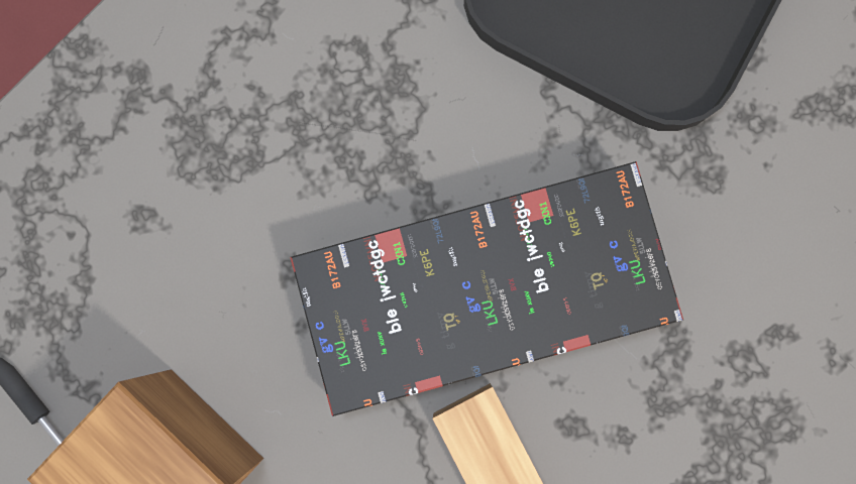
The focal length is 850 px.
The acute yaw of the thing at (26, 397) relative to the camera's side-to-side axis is 49°.
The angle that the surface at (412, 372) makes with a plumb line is 90°.
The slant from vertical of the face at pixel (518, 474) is 90°.
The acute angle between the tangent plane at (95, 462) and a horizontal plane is 0°.
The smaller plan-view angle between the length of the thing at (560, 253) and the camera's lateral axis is 15°.
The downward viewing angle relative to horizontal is 86°.
